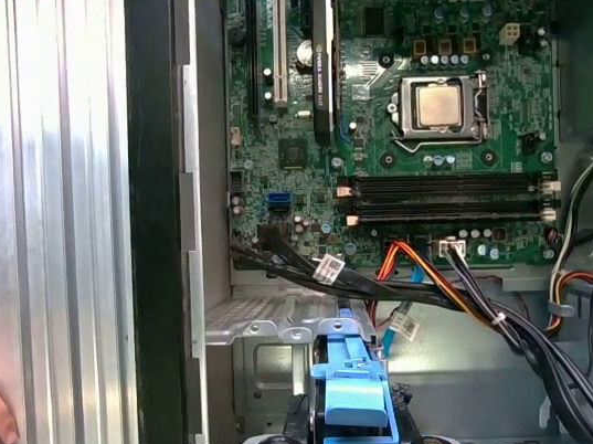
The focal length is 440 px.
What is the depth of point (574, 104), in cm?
31.3
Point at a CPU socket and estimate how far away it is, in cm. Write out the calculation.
Position in the image: (434, 109)
Edge pixels: (388, 107), (486, 107)
Apparent span = 486 - 388 = 98 px
Real span ≈ 7.3 cm
Distance = focal length × real span / apparent span = 440 × 7.3 / 98 = 32.8 cm
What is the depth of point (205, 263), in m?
0.27
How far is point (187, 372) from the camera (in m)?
0.18
